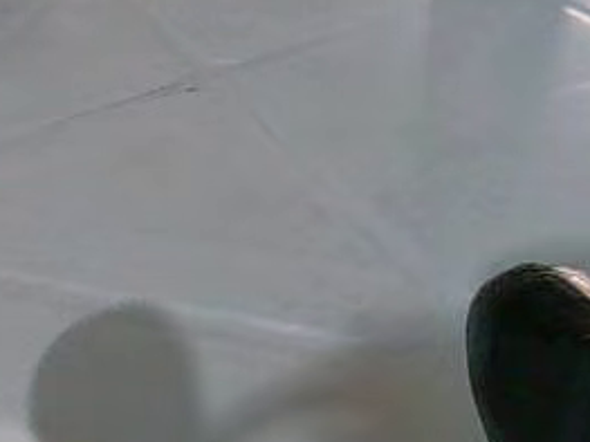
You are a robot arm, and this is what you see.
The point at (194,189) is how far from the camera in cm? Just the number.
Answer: 19.8
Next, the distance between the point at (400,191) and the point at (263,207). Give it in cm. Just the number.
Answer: 2.9
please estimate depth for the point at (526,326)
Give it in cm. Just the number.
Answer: 9.4
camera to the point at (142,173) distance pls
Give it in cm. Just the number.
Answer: 20.3
